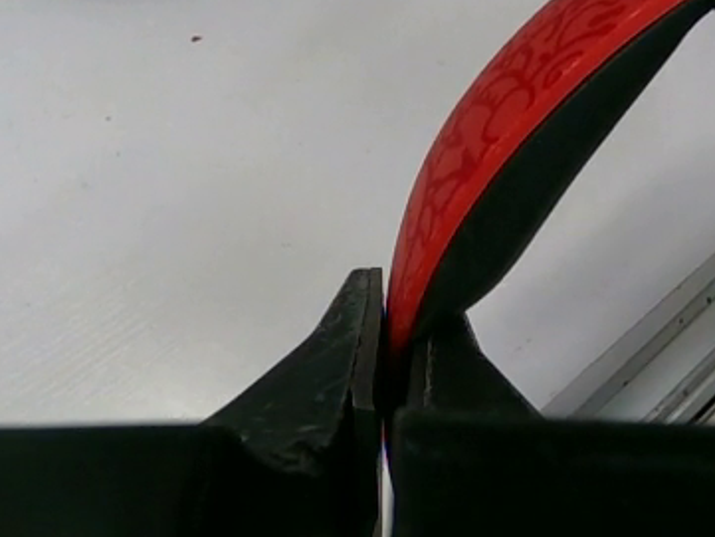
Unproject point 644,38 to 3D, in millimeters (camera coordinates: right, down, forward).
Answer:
(37, -29, 95)

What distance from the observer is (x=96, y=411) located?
417mm

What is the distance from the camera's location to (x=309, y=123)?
0.459 meters

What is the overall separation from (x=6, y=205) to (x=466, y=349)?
0.394 meters

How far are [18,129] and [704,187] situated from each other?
40.5cm

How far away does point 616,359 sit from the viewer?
1.430 ft

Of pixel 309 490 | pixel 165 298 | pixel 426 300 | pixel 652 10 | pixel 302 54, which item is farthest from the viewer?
pixel 302 54

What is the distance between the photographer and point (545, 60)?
0.337 feet

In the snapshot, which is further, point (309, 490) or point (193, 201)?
point (193, 201)

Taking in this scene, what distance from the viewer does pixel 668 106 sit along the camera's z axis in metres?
0.475

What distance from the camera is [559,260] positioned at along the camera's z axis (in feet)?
1.468

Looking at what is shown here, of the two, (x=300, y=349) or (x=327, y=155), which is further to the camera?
(x=327, y=155)

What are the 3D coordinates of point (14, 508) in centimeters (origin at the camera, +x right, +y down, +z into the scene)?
(-1.4, 1.0, 3.5)

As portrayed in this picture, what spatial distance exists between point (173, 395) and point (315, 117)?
0.571ft

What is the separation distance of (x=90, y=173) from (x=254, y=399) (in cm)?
38.6

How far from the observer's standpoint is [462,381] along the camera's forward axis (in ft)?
0.306

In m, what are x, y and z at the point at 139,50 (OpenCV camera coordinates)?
(-0.127, -0.129, 0.464)

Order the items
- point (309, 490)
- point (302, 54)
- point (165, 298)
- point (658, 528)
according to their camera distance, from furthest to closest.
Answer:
point (302, 54) → point (165, 298) → point (309, 490) → point (658, 528)

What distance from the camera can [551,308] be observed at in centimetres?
44.1

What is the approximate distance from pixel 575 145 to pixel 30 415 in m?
0.377

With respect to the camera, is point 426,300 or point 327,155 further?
point 327,155

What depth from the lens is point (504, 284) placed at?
17.44 inches
